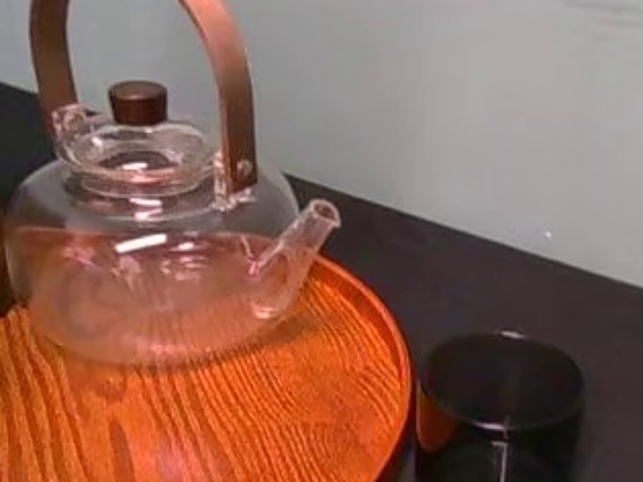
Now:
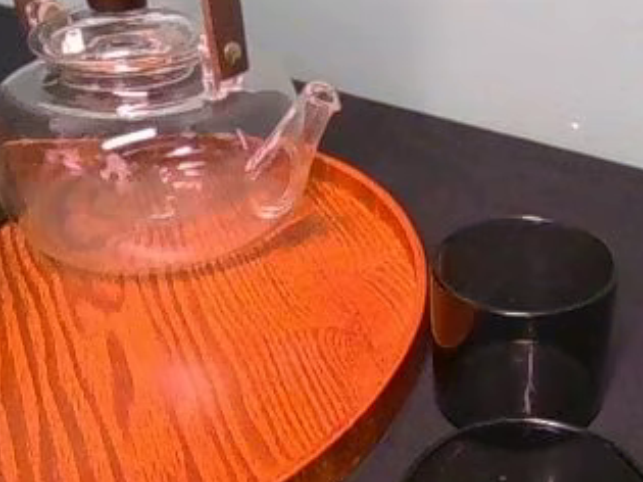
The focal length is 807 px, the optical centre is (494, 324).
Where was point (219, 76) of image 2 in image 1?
[230, 189]
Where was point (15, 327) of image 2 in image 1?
[22, 412]
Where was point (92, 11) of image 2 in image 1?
[115, 123]
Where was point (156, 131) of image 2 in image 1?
[167, 236]
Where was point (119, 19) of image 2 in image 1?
[139, 132]
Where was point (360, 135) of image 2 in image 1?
[349, 233]
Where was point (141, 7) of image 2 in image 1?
[161, 122]
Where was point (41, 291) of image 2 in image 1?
[47, 376]
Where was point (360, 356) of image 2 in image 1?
[347, 452]
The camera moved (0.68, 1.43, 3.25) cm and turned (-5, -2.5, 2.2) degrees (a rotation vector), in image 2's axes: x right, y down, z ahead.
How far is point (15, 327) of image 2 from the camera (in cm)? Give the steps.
Match in image 1: (22, 412)
Lens distortion: small
With the camera's turn undone = (22, 412) rotated by (5, 2.5, -2.2) degrees = (73, 357)
Parallax in x = 73 − 15 = 58 px
Pixels from centre = 73 − 494 = -421 px
Depth = (focal length × move right − pixels from centre × move ahead) / parallax = (807 × 0.68 − (-421) × 3.25) / 58 = (548.76 − (-1368.25)) / 58 = 1917.01 / 58 = 33.1 cm
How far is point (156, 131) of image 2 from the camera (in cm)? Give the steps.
Match in image 1: (167, 236)
Lens distortion: small
With the camera's turn undone = (167, 236) rotated by (5, 2.5, -2.2) degrees = (199, 178)
Parallax in y = 178 − 131 = 47 px
Pixels from centre = 178 − 324 = -146 px
Depth = (focal length × move down − pixels from centre × move ahead) / parallax = (807 × 1.43 − (-146) × 3.25) / 47 = (1154.01 − (-474.5)) / 47 = 1628.51 / 47 = 34.6 cm
